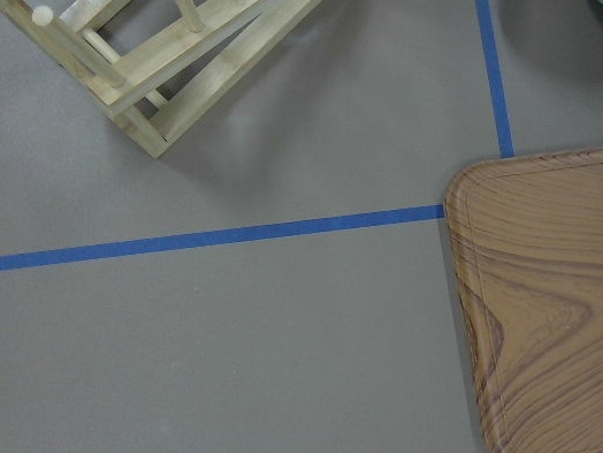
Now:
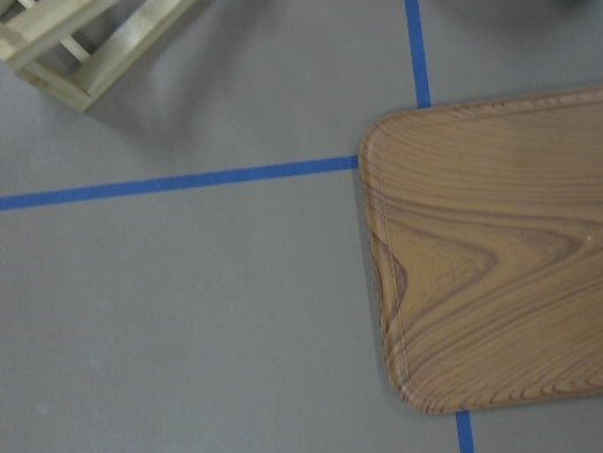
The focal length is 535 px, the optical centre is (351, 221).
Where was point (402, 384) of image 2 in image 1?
[501, 447]
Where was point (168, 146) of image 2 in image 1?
[246, 195]
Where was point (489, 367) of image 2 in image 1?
[590, 424]
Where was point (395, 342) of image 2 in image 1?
[492, 402]
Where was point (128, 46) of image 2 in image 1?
[208, 91]
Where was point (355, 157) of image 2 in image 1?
[440, 206]
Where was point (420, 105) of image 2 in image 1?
[504, 154]
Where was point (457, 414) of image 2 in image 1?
out of view
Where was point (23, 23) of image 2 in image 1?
[128, 65]
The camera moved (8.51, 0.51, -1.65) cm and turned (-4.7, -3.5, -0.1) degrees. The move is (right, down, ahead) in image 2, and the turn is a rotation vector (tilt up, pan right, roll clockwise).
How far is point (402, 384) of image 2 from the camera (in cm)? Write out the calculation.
In image 1: (501, 447)
Lens distortion: small
Without the rotation = (501, 447) rotated by (4.7, 3.5, 0.1) degrees = (531, 401)
Disparity in x = 531 − 402 = 129 px
Pixels from centre = 531 − 351 = 180 px
Depth = (focal length × move right − pixels from centre × move ahead) ÷ disparity = (535 × 8.51 − 180 × (-1.65)) ÷ 129 = (4552.85 − (-297)) ÷ 129 = 4849.85 ÷ 129 = 37.6 cm
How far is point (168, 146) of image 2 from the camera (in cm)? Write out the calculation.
In image 1: (246, 195)
Lens distortion: small
Without the rotation = (246, 195) rotated by (4.7, 3.5, 0.1) degrees = (279, 151)
Disparity in x = 279 − 168 = 111 px
Pixels from centre = 279 − 351 = -72 px
Depth = (focal length × move right − pixels from centre × move ahead) ÷ disparity = (535 × 8.51 − (-72) × (-1.65)) ÷ 111 = (4552.85 − 118.8) ÷ 111 = 4434.05 ÷ 111 = 39.9 cm
